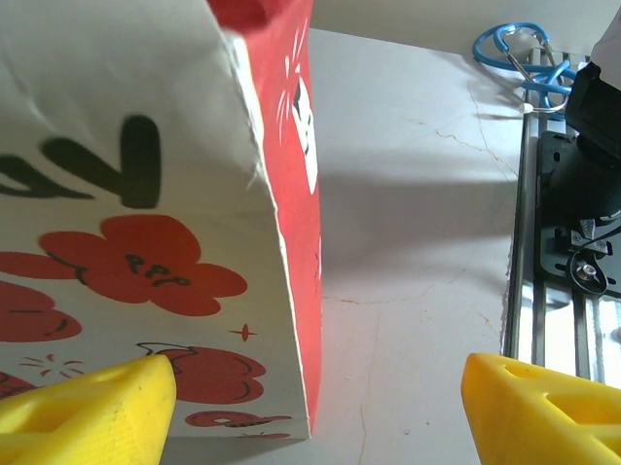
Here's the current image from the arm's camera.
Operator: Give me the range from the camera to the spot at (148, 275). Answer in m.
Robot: 0.083 metres
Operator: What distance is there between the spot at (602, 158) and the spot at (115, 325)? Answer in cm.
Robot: 35.6 centimetres
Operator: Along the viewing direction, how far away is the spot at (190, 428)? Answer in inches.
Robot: 8.5 inches
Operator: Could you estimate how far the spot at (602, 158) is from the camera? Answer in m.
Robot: 0.300 metres
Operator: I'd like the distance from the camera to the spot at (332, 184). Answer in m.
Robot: 0.384 metres
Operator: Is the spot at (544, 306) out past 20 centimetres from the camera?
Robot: yes
